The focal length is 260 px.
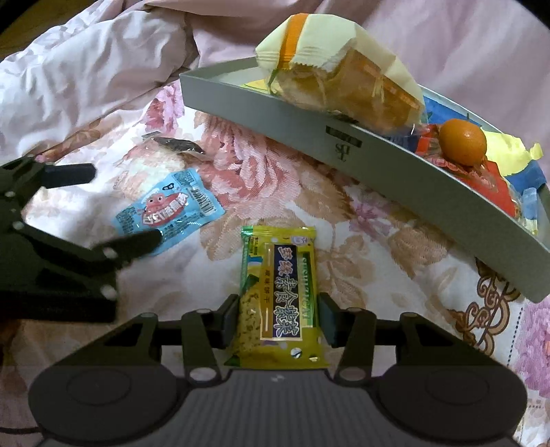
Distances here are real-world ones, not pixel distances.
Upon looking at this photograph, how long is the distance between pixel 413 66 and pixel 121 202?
49.1cm

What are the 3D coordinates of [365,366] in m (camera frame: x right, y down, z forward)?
(0.023, 0.034, 0.058)

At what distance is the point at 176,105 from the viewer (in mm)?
294

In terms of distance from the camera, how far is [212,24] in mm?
315

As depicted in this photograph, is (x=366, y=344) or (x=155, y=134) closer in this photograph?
(x=366, y=344)

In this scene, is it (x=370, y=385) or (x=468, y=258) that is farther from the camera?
(x=468, y=258)

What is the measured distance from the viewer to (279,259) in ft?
0.517

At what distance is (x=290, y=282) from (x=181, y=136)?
246mm

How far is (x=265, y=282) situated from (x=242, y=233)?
0.057m

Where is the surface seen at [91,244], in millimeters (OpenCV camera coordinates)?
(-172, 6, 189)

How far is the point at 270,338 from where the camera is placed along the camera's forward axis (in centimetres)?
12.3

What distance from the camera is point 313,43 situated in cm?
8.7

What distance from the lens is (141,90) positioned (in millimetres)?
344

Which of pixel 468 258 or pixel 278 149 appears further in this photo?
pixel 278 149

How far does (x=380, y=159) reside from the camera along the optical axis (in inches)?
5.07

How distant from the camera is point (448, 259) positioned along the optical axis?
14.0 centimetres

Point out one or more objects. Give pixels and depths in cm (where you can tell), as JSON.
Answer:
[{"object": "clear wrapper", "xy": [162, 162]}, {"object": "wrapped pastry", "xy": [340, 83], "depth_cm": 9.9}, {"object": "grey tray", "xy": [344, 144], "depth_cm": 13.9}]

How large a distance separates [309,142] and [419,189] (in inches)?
2.96
